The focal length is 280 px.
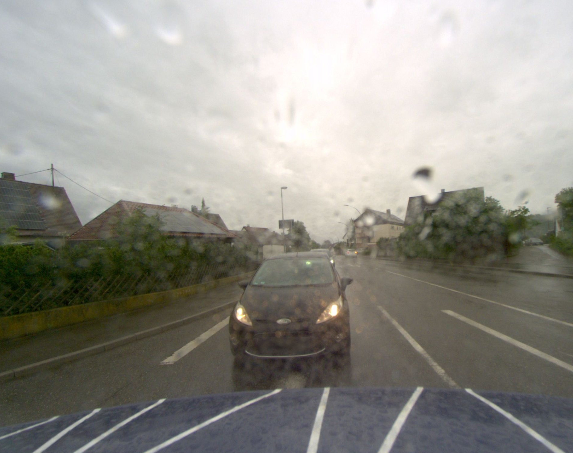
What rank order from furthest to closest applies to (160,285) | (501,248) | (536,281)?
1. (501,248)
2. (536,281)
3. (160,285)

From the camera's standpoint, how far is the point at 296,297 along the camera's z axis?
3.99m

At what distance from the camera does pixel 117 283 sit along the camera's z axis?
7604 millimetres

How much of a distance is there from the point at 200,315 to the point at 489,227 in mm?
20893

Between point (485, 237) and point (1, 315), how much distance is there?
23.9m

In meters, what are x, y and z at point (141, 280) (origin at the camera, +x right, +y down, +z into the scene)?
(-4.04, 1.58, 8.57)

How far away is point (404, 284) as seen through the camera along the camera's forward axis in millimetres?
10840

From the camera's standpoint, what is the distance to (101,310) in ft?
23.2

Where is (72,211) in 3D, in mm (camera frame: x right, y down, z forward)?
(-18847, -1165, 28412)

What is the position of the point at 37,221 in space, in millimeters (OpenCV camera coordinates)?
(-19390, -189, 25492)

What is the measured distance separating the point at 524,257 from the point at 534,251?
20.1 ft

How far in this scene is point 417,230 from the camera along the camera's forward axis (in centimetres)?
2552

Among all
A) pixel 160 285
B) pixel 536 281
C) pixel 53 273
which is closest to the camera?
pixel 53 273

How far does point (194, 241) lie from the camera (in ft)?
61.6

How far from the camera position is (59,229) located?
86.0 feet

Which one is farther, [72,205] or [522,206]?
[522,206]

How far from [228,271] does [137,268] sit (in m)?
5.08

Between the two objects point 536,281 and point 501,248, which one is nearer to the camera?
point 536,281

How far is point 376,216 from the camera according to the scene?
6685cm

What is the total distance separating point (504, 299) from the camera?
696 centimetres

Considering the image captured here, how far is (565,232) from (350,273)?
20.1 m

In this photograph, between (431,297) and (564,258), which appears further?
(564,258)

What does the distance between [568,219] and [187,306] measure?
31.1 metres
